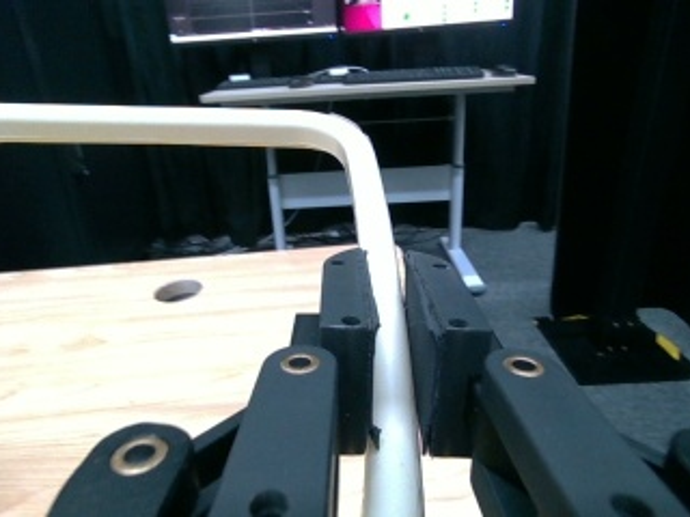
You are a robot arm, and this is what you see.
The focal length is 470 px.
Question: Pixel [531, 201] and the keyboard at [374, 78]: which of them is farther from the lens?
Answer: Pixel [531, 201] is further away.

